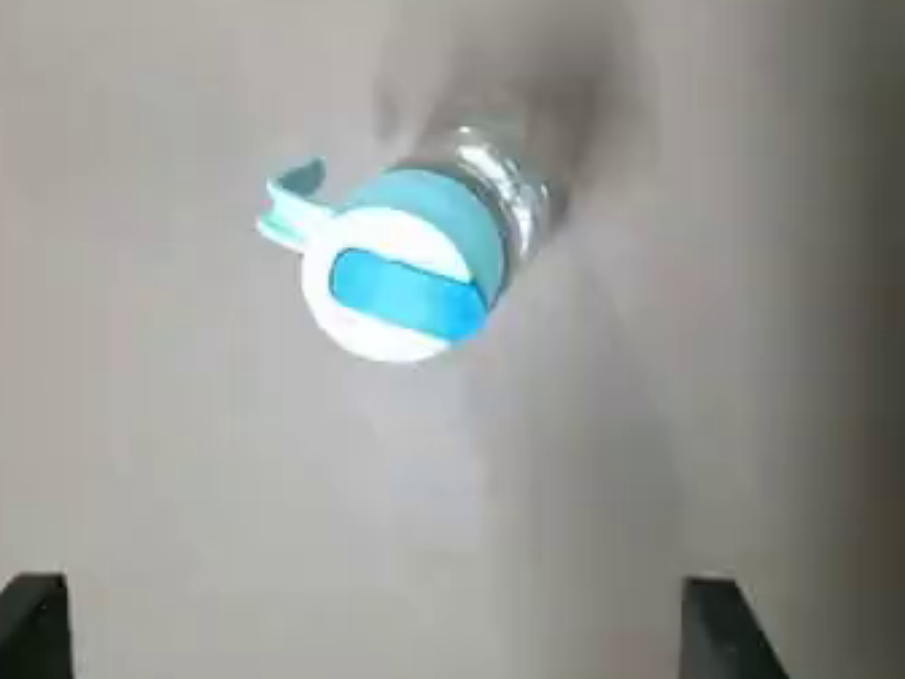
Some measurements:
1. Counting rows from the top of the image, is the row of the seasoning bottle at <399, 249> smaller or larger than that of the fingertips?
Smaller
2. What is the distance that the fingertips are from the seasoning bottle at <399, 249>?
Around 20.3 cm
